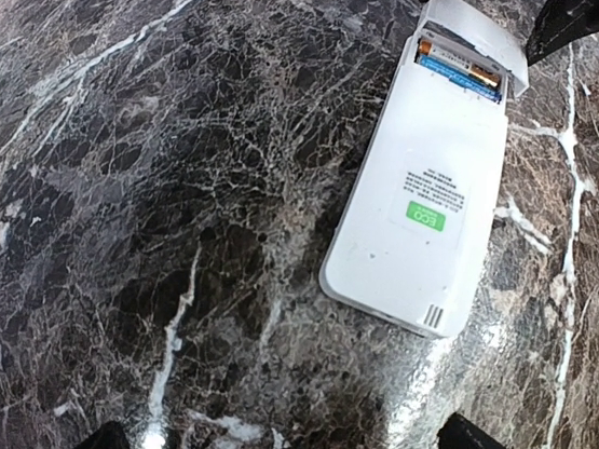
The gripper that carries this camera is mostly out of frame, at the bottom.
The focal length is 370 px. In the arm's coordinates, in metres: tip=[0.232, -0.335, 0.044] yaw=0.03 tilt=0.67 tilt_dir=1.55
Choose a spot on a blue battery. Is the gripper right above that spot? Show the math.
Blue battery: at (448, 71)
Where the gripper would land: (282, 420)
Gap right in the image ≈ 0.077 m
Gap up in the image ≈ 0.140 m
Image right, in the arm's axes = (cos(yaw), sin(yaw)) = (cos(0.03), sin(0.03)) = (1.000, 0.030)
Image up, in the arm's axes = (-sin(yaw), cos(yaw)) = (-0.030, 1.000)
Move = gap right * image right + gap up * image up = 0.077 * (1.000, 0.030) + 0.140 * (-0.030, 1.000) = (0.073, 0.142) m
Goal = tip + move = (0.232, -0.335) + (0.073, 0.142) = (0.305, -0.193) m
Length of the move = sqrt(0.073^2 + 0.142^2) = 0.160 m
Lined up (within 0.02 m)? 0.160 >= 0.02, so no
